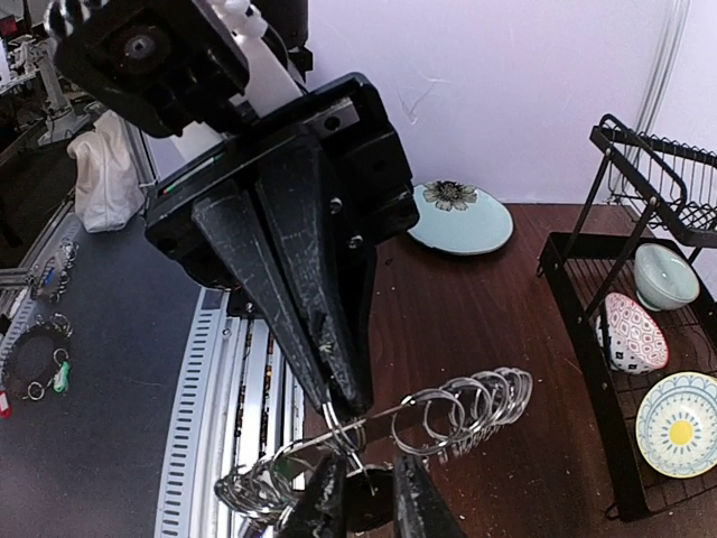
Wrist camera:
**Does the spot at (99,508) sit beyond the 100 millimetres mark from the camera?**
Yes.

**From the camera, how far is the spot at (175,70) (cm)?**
Roughly 8 centimetres.

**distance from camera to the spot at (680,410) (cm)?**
Roughly 32 centimetres.

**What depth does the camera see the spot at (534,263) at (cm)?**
Roughly 57 centimetres.

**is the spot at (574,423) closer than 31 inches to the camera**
Yes.

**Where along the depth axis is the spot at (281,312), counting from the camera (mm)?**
Roughly 100 millimetres.

